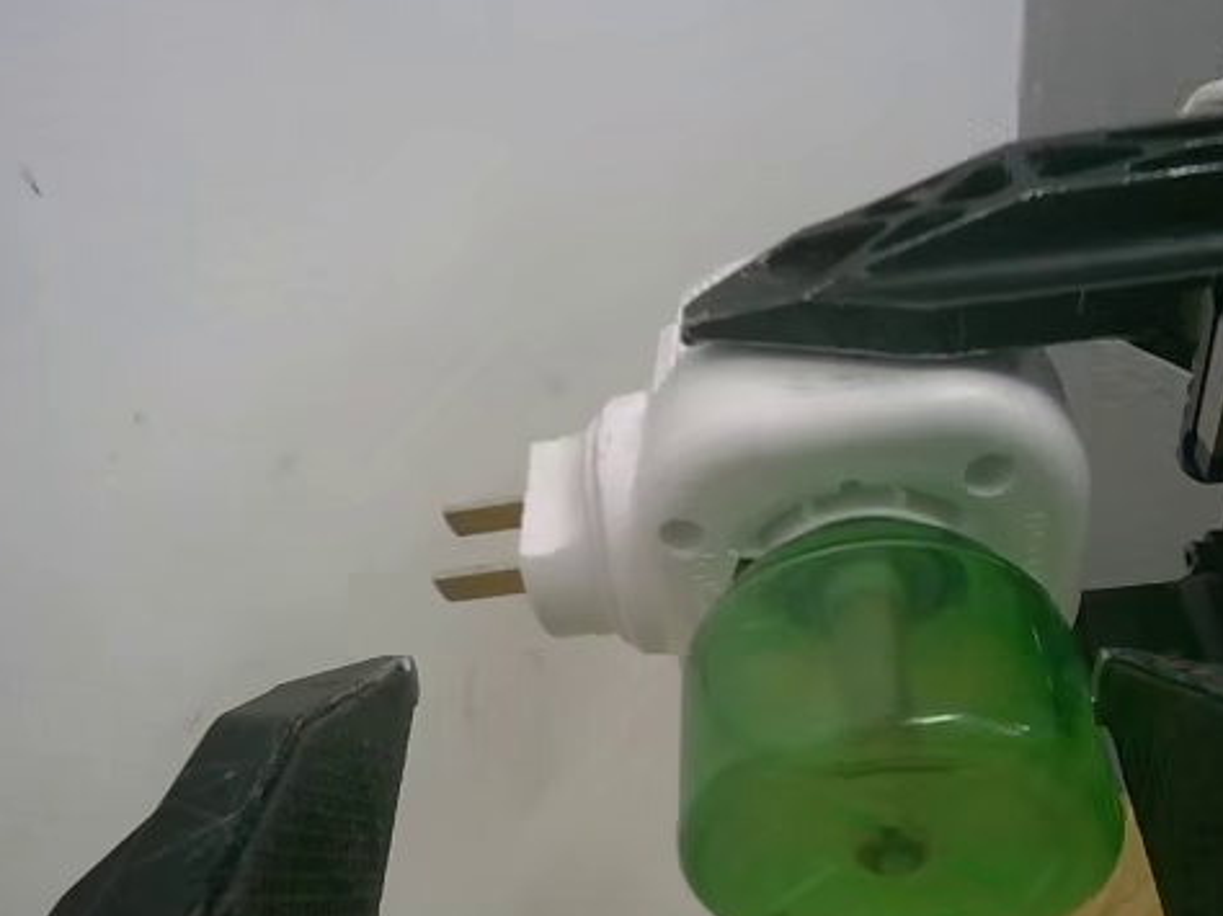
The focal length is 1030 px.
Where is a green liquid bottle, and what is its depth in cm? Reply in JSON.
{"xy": [899, 746], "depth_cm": 8.6}
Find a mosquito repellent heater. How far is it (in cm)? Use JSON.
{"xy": [850, 476], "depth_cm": 10.1}
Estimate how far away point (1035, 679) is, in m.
0.092
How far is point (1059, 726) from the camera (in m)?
0.089
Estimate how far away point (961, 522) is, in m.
0.106
